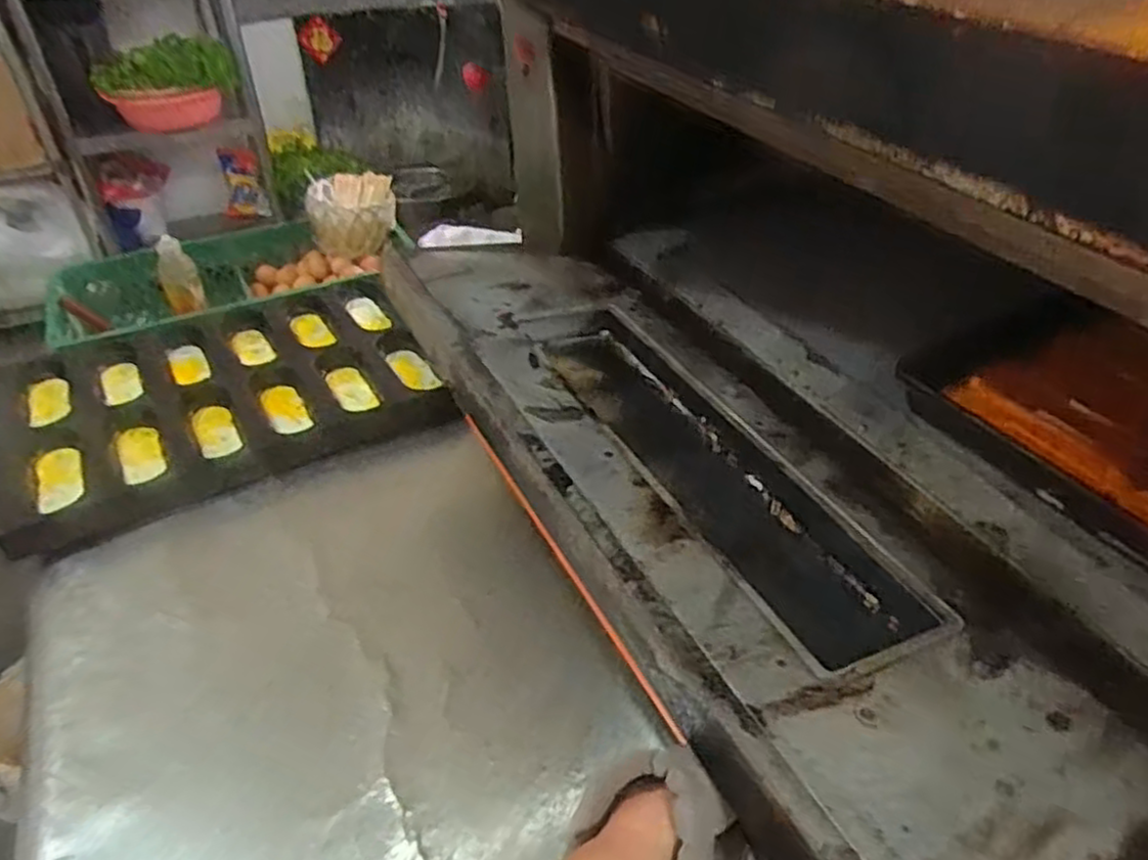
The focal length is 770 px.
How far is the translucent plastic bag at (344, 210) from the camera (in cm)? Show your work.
Opposite edges: (305, 213), (396, 213)
True size ≈ 19.2 cm
Apparent size = 396 − 305 = 91 px
Distance from the camera = focal length × true size ÷ apparent size = 770 × 19.2 ÷ 91 = 162.5 cm
